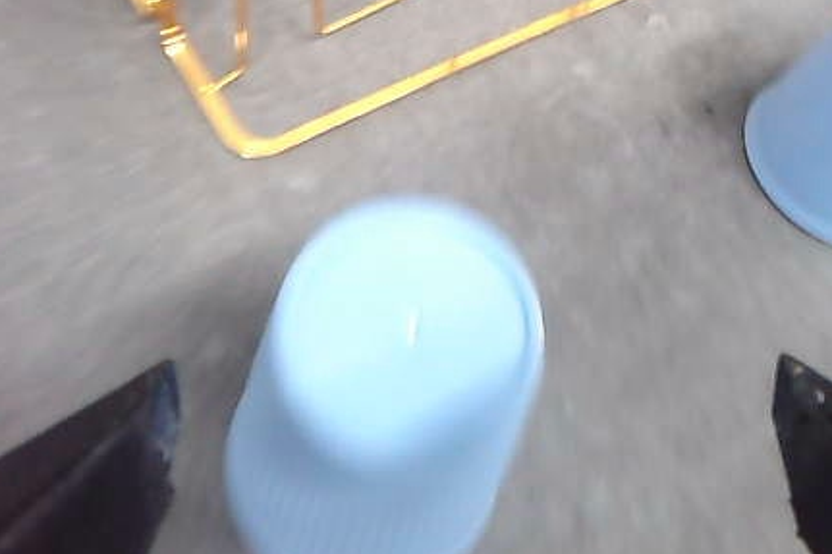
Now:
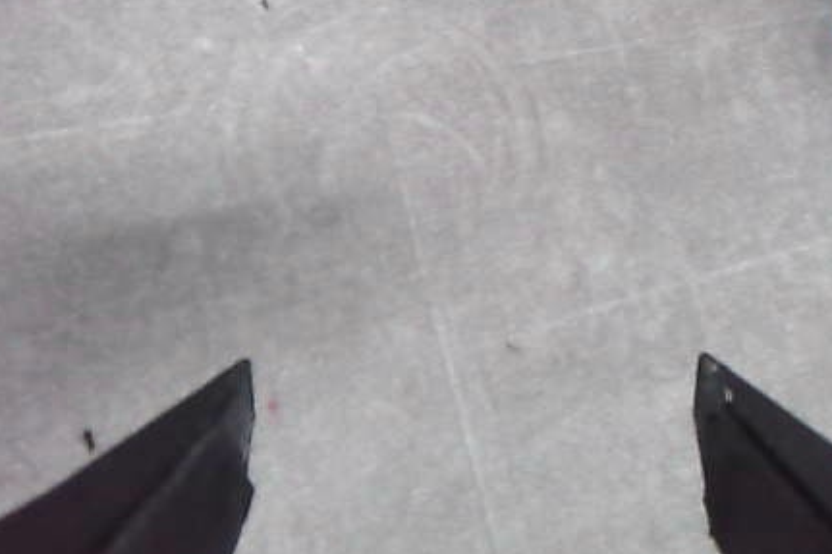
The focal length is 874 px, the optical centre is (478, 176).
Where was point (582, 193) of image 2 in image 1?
[559, 433]
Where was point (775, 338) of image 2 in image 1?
hidden
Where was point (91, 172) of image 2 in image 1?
out of view
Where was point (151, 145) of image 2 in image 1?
hidden
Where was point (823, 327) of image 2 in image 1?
out of view
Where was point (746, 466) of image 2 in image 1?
on the gripper
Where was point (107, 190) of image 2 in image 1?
out of view
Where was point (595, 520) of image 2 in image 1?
out of view
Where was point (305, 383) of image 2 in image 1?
out of view
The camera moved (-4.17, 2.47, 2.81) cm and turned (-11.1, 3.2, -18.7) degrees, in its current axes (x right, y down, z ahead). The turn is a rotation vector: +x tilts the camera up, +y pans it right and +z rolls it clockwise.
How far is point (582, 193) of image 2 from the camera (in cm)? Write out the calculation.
In image 1: (559, 433)
Lens distortion: small
Without the rotation = (559, 433) rotated by (11.1, -3.2, 18.7) degrees = (452, 263)
Shift in x = 452 - 582 = -130 px
Pixels from centre = 452 - 478 = -26 px
Depth = (focal length * move right - pixels from centre * move ahead) / shift = (874 * (-4.17) - (-26) * 2.81) / (-130) = (-3644.58 - (-73.06)) / (-130) = -3571.52 / (-130) = 27.5 cm
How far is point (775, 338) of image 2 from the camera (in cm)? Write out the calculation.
In image 1: hidden, so can't triangulate
Depth: about 28.9 cm
